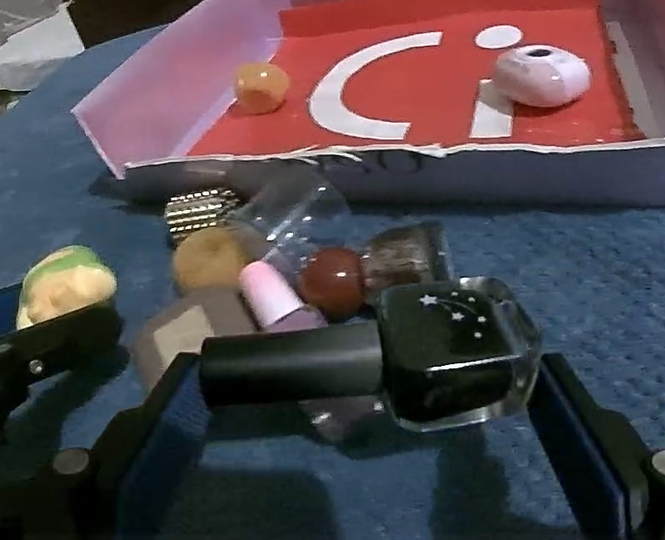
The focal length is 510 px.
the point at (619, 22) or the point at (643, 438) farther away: The point at (619, 22).
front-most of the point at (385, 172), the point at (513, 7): The point at (385, 172).
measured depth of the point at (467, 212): 8.4 inches.
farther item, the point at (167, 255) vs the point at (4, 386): The point at (167, 255).
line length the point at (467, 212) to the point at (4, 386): 7.4 inches.
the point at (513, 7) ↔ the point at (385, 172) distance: 8.7 inches.
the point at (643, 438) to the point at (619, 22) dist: 11.4 inches.
